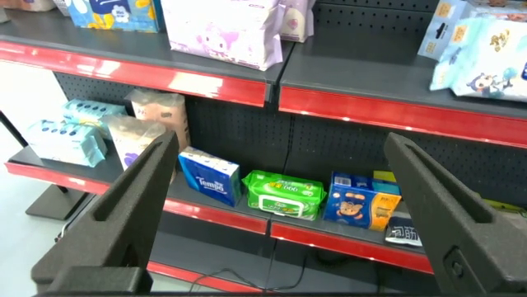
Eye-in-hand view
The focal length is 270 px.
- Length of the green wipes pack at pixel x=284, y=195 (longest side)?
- 17.2 centimeters
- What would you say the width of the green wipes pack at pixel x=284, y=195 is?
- 9.9 centimeters
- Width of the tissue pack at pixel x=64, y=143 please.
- 10.5 centimeters
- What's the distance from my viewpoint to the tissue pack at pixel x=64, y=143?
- 73.8 centimeters
